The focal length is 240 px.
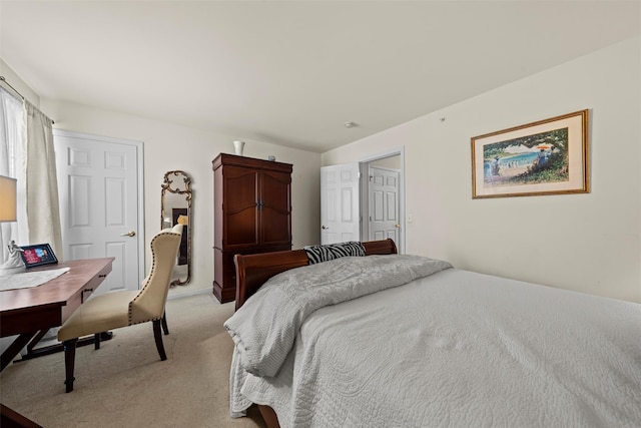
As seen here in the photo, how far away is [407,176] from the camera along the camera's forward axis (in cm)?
329

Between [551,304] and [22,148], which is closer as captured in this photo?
[551,304]

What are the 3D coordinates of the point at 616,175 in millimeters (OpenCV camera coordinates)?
(2223, -286, 1806)

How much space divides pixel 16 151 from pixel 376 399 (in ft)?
11.1

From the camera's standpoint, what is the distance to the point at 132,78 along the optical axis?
2.24 metres

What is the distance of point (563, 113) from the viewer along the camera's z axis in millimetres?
2041

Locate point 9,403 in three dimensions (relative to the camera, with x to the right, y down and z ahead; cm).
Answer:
(-192, 117, 149)

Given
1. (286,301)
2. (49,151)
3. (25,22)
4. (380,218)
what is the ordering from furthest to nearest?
(380,218) → (49,151) → (25,22) → (286,301)

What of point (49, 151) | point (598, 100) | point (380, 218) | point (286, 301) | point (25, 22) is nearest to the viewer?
point (286, 301)

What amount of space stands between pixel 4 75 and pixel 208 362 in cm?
290

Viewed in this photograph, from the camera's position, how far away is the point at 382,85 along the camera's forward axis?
94.1 inches

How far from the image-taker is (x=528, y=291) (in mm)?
1491

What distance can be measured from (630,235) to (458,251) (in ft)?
4.08

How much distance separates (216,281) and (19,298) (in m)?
2.34

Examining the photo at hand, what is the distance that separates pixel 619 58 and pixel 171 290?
5.04 m

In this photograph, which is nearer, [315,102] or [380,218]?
[315,102]

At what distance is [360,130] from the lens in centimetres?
363

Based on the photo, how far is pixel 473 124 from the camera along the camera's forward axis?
261cm

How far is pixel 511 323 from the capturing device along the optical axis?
106 centimetres

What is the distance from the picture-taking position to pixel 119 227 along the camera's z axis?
3.00 m

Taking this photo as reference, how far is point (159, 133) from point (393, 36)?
310 centimetres

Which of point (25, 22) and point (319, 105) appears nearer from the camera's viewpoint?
point (25, 22)

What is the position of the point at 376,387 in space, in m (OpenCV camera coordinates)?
(0.17, 0.52, 0.73)
